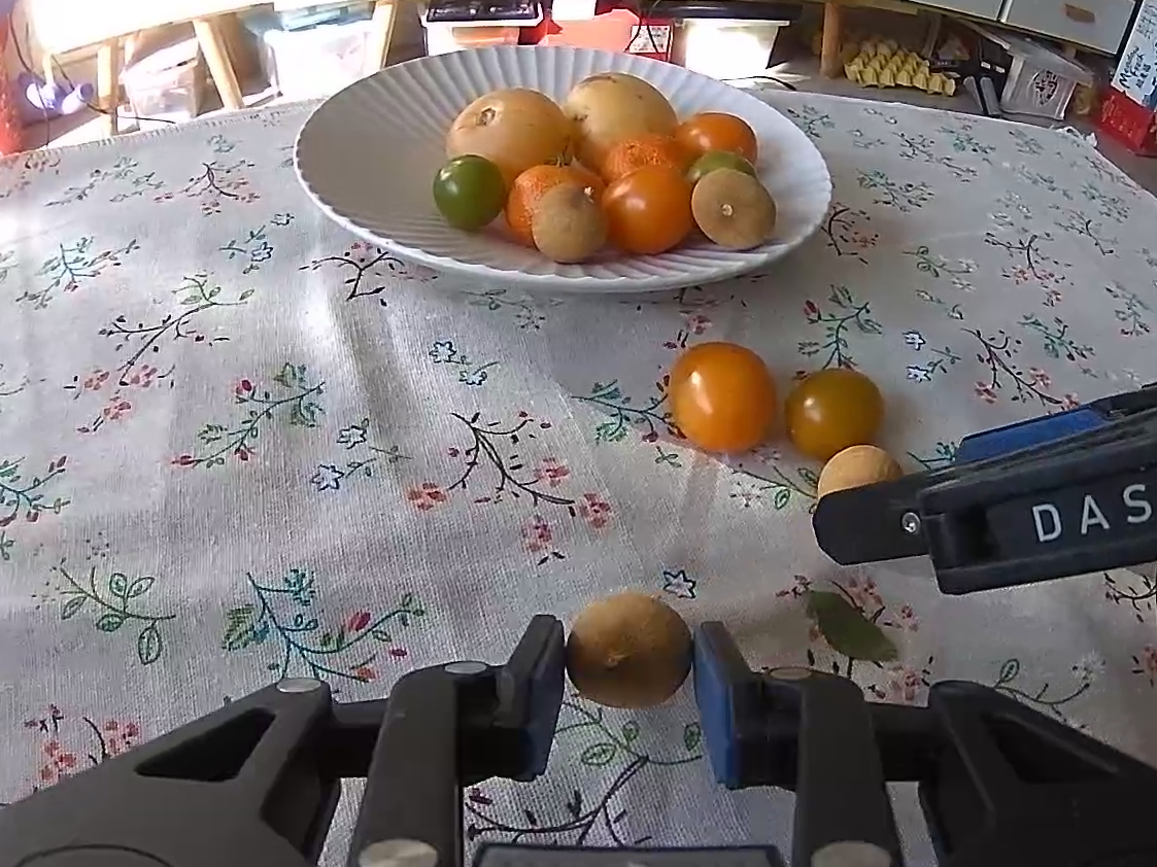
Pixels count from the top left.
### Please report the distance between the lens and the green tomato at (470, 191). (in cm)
24.8cm

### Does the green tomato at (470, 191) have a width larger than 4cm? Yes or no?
no

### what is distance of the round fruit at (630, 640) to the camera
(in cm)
13.9cm

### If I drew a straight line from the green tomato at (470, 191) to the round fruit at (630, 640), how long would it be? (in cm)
17.4cm

